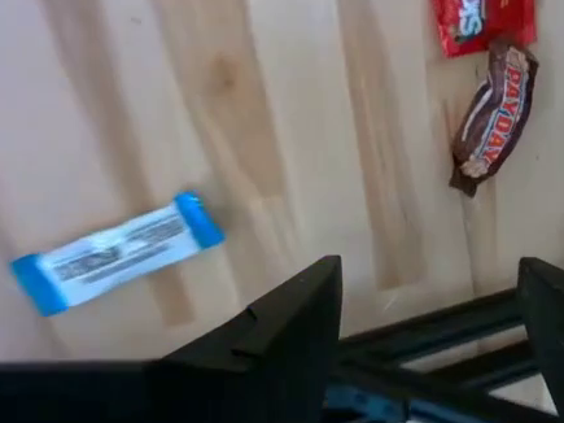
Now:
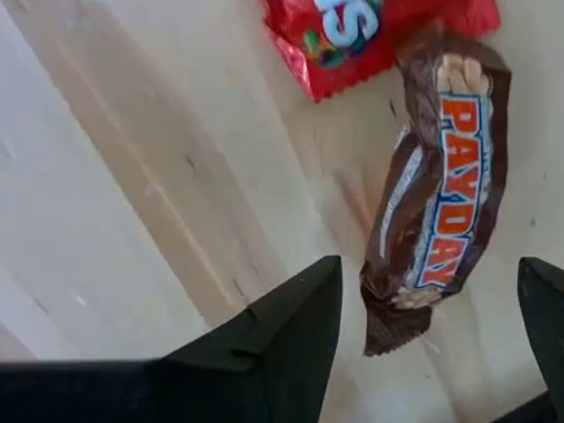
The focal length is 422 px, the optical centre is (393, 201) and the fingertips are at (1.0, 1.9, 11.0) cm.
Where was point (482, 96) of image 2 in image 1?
[524, 70]
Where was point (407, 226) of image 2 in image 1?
[481, 121]
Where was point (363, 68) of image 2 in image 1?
[471, 47]
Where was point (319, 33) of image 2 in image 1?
[457, 26]
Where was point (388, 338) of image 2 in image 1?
[458, 183]
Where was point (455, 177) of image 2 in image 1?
[508, 102]
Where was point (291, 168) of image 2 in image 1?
[423, 90]
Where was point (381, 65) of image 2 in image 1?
[479, 48]
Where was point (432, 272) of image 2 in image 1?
[487, 151]
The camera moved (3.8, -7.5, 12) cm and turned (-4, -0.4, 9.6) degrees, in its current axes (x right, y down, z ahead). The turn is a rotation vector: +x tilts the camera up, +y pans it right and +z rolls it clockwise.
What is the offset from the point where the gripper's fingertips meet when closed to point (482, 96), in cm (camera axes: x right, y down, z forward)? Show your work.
Same point in image 1: (524, 70)
Lens distortion: small
Without the rotation = (524, 70) rotated by (4, 0.4, -9.6) degrees = (504, 16)
Shift in y = 16 - 96 = -80 px
Pixels from centre = 16 - 201 = -185 px
Depth = (focal length × move down - pixels from centre × move ahead) / shift = (422 × (-7.5) - (-185) × 12) / (-80) = (-3165 - (-2220)) / (-80) = -945 / (-80) = 11.8 cm
Right of the camera = (x - centre x) × depth / focal length = (482 - 393) × 11.8 / 422 = 2.5 cm
Down from the camera = (y - centre y) × depth / focal length = (96 - 201) × 11.8 / 422 = -2.9 cm
Offset = (right, down, depth) - fingertips = (2.5, -2.9, 11.8) - (1.0, 1.9, 11.0) = (1.5, -4.8, 0.8) cm
Is that point where the fingertips would close? no
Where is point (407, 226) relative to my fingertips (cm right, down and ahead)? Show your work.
Same point in image 1: (481, 121)
Lens distortion: small
Without the rotation = (481, 121) rotated by (4, 0.4, -9.6) degrees = (468, 76)
Shift in y = 76 - 226 = -150 px
Pixels from centre = 76 - 201 = -125 px
Depth = (focal length × move down - pixels from centre × move ahead) / shift = (422 × (-7.5) - (-125) × 12) / (-150) = (-3165 - (-1500)) / (-150) = -1665 / (-150) = 11.1 cm
Right of the camera = (x - centre x) × depth / focal length = (407 - 393) × 11.1 / 422 = 0.4 cm
Down from the camera = (y - centre y) × depth / focal length = (226 - 201) × 11.1 / 422 = 0.7 cm
Offset = (right, down, depth) - fingertips = (0.4, 0.7, 11.1) - (1.0, 1.9, 11.0) = (-0.6, -1.2, 0.1) cm
Is that point where the fingertips would close? maybe
